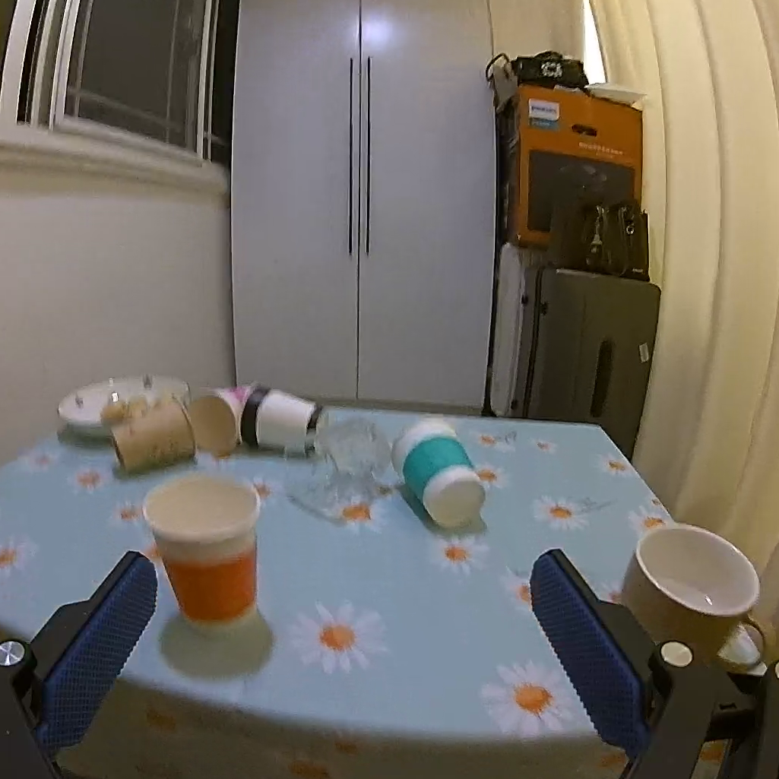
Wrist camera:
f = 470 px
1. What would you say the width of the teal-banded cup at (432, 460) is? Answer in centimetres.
6.2 cm
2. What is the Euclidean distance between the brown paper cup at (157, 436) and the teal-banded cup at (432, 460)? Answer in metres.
0.296 m
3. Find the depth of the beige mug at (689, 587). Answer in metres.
0.262 m
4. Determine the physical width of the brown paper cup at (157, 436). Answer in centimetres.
6.3 cm
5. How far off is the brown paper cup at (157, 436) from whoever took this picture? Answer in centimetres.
49.2 cm
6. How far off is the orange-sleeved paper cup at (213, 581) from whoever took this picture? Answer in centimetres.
26.2 cm
